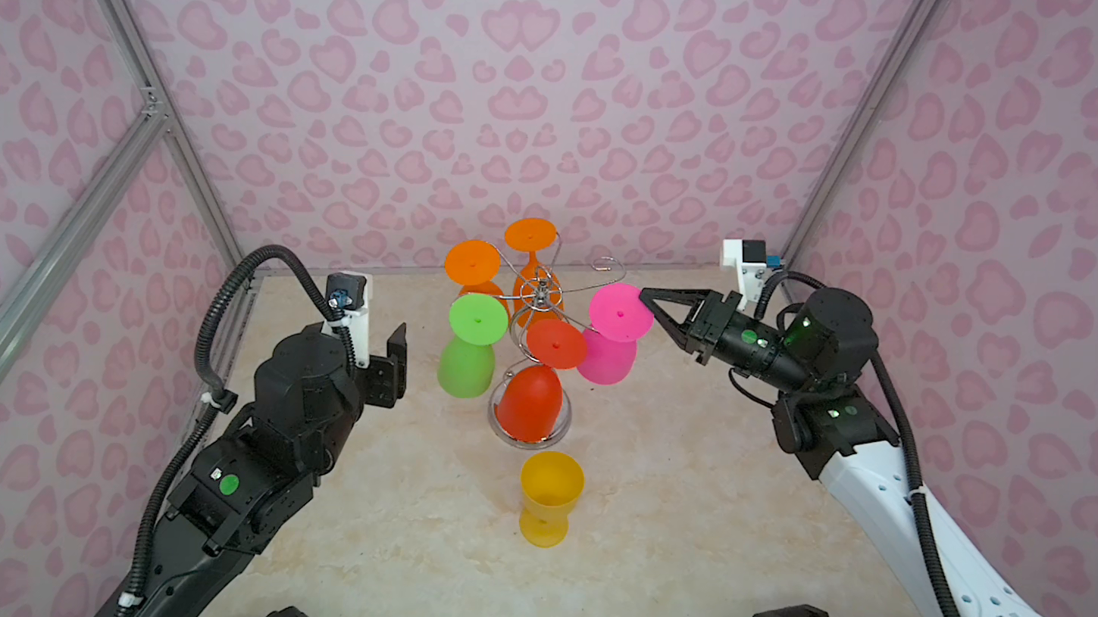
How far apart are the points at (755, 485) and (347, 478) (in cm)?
66.8
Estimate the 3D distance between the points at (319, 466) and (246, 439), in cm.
6.6
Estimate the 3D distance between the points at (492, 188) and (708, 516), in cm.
69.4
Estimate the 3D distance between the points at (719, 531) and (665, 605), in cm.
14.5
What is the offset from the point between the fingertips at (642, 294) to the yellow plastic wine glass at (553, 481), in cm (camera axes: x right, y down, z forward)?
-9.5, 25.0, 9.5
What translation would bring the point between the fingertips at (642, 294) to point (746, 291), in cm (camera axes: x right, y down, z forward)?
9.7, 0.0, -5.4
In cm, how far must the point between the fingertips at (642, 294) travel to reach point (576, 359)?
11.3
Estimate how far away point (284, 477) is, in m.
0.448
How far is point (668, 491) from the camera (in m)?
0.919
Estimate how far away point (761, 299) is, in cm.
59.8
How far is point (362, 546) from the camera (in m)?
0.866
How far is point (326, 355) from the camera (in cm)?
45.4
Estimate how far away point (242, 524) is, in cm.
41.9
